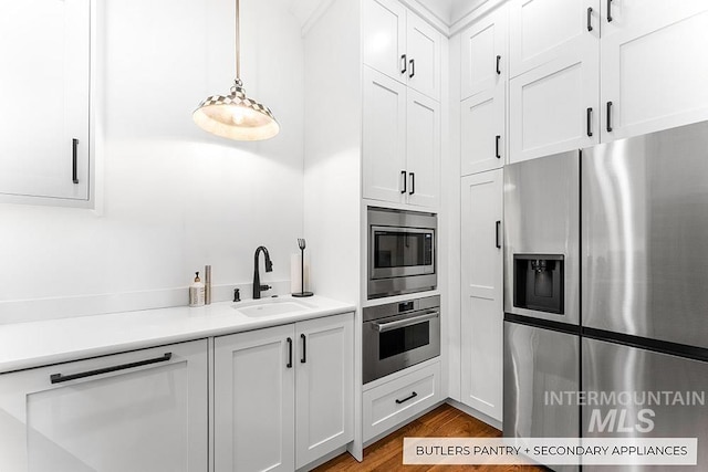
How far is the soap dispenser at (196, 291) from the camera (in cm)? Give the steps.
Opposite edges: (196, 271), (196, 306)
Actual size: about 21.2 cm
Apparent size = 306 - 271 = 35 px
Focal length: about 310 px
Depth = focal length * actual size / apparent size = 310 * 21.2 / 35 = 187.8 cm
